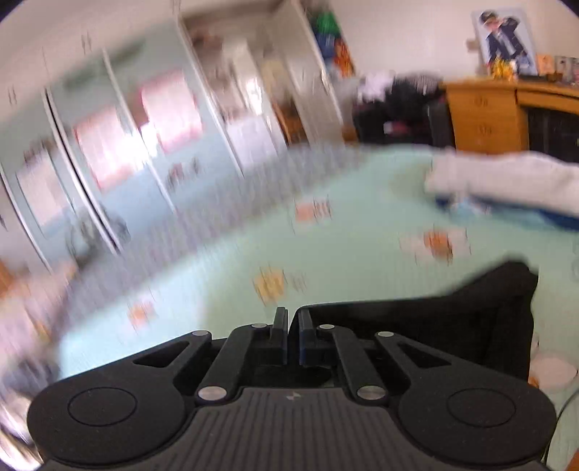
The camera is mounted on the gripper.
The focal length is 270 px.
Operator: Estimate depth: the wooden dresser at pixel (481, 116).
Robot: Roughly 1.00 m.
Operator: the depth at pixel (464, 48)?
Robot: 1.15 m, roughly.
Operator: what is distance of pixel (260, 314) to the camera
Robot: 0.49 m.
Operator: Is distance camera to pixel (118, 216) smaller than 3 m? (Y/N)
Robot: Y.
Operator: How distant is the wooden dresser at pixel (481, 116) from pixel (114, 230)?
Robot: Around 2.80 m, point to point.
